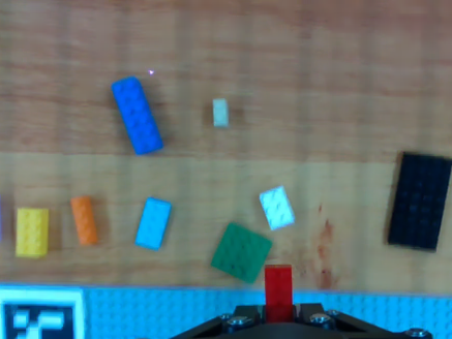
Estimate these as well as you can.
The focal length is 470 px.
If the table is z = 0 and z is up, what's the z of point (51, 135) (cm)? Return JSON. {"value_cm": 0}
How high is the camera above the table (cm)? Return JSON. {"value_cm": 31}
